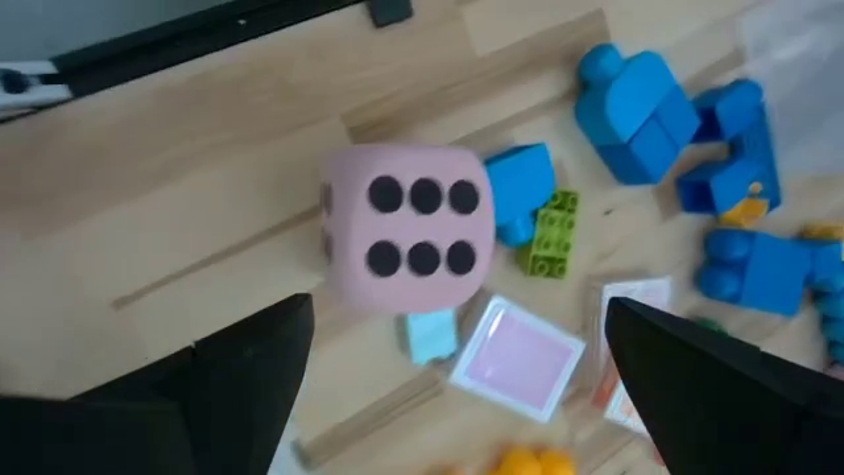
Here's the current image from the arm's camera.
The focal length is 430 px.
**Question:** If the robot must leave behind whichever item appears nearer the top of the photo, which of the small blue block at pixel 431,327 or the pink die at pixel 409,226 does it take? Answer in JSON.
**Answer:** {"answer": "the small blue block"}

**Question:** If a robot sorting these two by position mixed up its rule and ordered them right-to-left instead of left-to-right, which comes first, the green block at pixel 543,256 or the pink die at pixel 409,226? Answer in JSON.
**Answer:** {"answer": "the green block"}

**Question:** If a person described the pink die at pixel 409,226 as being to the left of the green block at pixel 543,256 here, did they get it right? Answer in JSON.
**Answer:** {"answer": "yes"}

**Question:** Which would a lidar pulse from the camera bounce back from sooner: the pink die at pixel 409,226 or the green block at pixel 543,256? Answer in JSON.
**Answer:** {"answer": "the pink die"}

